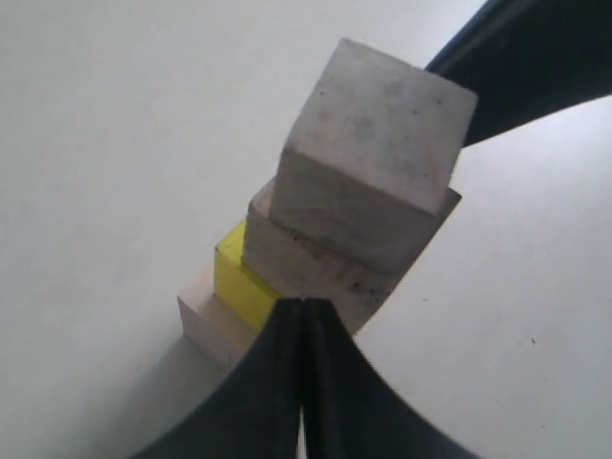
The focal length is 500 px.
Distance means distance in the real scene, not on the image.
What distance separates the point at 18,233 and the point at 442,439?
32.7 cm

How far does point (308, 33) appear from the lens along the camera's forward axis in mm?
441

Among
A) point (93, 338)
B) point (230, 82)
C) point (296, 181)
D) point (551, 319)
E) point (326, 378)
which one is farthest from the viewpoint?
point (230, 82)

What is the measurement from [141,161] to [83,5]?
165 mm

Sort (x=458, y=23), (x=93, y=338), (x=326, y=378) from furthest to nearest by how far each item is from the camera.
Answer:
1. (x=458, y=23)
2. (x=93, y=338)
3. (x=326, y=378)

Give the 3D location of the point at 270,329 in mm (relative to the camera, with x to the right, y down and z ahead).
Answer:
(-7, 20, 99)

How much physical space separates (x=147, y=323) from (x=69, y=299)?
1.96 inches

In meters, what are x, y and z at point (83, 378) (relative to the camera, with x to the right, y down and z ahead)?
(-0.128, 0.085, 0.294)

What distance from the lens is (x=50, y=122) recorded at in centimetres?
36.2

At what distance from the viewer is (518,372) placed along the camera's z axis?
1.120 feet

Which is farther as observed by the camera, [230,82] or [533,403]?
[230,82]

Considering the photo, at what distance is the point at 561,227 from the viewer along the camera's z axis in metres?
0.396

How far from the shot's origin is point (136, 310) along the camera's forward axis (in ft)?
1.032

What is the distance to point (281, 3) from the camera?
453mm

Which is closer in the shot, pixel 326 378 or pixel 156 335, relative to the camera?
pixel 326 378

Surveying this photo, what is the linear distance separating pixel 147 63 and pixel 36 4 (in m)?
0.107

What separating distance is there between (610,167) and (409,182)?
0.400m

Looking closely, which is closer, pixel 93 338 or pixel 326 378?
pixel 326 378

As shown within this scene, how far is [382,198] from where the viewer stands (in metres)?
0.112

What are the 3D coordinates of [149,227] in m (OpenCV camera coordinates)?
(-0.106, -0.001, 0.339)

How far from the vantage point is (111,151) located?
35.9cm

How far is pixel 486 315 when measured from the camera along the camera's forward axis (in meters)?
0.355

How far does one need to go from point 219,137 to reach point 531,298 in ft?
0.848
